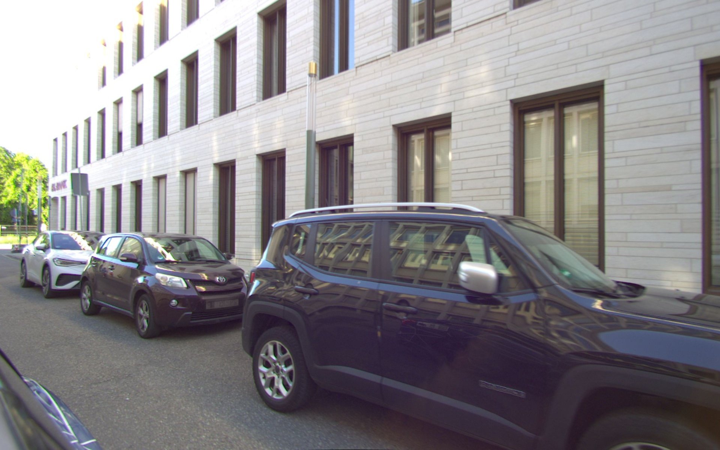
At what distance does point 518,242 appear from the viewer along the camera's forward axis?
2104mm

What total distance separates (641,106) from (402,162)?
409 cm

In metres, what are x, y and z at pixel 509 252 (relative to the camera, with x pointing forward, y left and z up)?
(2.20, -0.91, -0.17)

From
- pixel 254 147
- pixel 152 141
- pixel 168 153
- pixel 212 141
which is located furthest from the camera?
pixel 152 141

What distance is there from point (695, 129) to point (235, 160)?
35.4ft

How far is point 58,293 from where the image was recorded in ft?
28.2

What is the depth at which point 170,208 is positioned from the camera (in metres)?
14.4

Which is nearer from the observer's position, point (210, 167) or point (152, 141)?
point (210, 167)

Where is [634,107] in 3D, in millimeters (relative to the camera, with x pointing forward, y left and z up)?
(5219, -3907, 1571)

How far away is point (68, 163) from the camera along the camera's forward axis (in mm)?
23634

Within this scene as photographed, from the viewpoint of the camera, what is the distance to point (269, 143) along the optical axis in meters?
10.5

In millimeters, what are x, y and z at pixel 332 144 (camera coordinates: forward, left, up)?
(9242, 552, 1896)

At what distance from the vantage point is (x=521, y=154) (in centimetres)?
641

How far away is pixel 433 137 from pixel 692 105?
3.97 metres

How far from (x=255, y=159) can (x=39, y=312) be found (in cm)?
603

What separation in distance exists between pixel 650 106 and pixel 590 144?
92 centimetres

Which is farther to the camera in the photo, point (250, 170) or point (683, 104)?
point (250, 170)

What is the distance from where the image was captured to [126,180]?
17.3 metres

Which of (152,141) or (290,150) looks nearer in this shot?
(290,150)

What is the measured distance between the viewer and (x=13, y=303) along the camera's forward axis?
806cm

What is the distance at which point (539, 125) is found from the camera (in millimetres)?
6430

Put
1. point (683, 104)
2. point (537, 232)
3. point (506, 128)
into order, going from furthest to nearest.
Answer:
point (506, 128), point (683, 104), point (537, 232)

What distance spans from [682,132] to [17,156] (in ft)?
297
